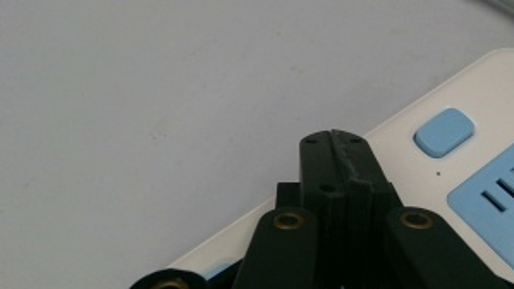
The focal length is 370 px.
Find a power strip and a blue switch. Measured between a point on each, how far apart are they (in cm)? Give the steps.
Power strip: at (509, 152), depth ≈ 10.7 cm
Blue switch: at (447, 131), depth ≈ 11.1 cm
Difference across the image ≈ 1.7 cm
Depth difference = 11.1 - 10.7 = 0.4 cm
Total distance = √(difference across the image² + depth difference²) = √(1.7² + 0.4²) = 1.7 cm
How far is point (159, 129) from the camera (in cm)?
16.0
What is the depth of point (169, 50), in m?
0.183
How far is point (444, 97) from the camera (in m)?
0.119
